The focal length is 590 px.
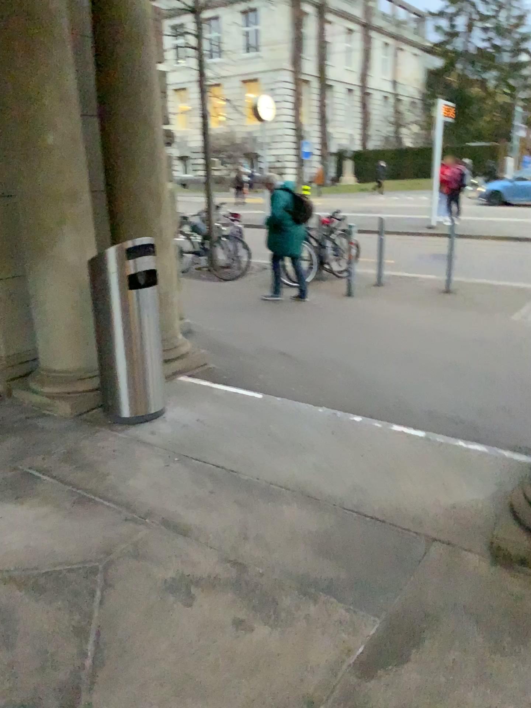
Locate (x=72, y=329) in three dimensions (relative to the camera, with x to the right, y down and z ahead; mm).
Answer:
(-1142, -101, 3482)

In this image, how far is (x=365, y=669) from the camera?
1.68 meters

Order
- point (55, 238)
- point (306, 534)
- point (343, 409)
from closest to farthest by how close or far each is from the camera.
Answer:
point (306, 534)
point (55, 238)
point (343, 409)

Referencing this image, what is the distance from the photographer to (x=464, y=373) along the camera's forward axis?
178 inches

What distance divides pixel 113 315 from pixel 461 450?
198 centimetres

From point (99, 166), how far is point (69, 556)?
9.05 feet

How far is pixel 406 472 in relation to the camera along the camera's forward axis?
8.99ft

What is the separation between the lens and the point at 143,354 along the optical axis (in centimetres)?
336

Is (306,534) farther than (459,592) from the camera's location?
Yes

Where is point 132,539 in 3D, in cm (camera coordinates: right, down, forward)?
(-51, 75, 229)

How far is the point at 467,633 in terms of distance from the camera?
178 cm

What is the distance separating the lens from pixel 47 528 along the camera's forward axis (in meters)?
2.38

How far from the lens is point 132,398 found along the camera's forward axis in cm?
339

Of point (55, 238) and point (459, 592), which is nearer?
point (459, 592)

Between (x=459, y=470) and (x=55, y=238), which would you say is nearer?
(x=459, y=470)

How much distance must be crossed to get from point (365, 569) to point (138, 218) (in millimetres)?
2710

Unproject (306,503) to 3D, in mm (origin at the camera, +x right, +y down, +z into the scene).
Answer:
(182, 671, 2508)

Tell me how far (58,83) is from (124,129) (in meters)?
0.58

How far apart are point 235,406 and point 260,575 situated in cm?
158

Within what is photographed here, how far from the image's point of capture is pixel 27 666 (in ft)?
5.63

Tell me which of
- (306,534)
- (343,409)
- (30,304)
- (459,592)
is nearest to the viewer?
(459,592)

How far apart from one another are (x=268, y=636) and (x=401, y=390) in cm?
267

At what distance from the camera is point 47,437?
10.5ft
